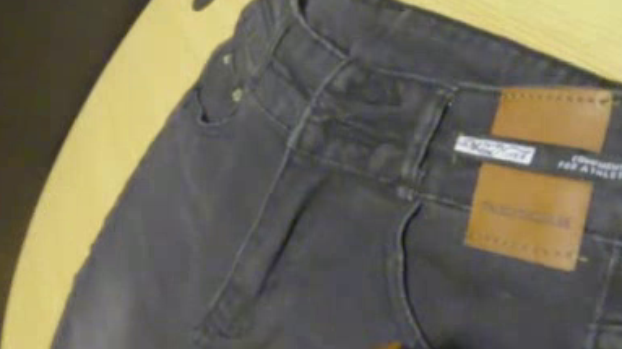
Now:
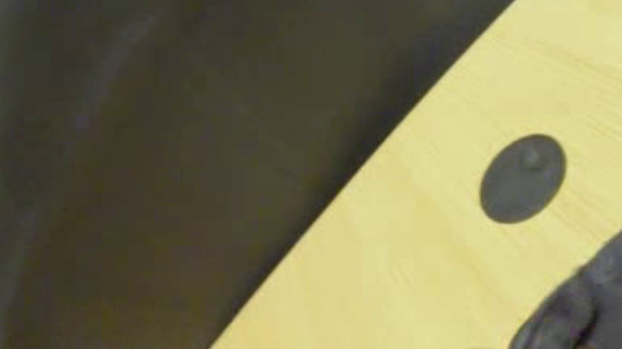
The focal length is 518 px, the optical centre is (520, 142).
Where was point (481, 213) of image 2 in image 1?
[191, 8]
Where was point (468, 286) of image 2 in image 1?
[179, 49]
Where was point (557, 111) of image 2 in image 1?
out of view
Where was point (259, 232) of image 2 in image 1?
[85, 65]
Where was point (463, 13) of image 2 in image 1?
out of view
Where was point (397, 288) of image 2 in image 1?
[150, 65]
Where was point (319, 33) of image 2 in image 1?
out of view
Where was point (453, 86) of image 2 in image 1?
out of view
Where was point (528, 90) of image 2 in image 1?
out of view
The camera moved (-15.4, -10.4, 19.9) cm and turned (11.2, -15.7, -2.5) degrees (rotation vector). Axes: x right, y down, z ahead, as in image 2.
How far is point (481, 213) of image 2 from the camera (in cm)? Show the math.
In image 1: (191, 8)
Lens distortion: too large to triangulate
Depth ≈ 28.0 cm
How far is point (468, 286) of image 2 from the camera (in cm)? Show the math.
In image 1: (179, 49)
Lens distortion: too large to triangulate
Depth ≈ 25.4 cm
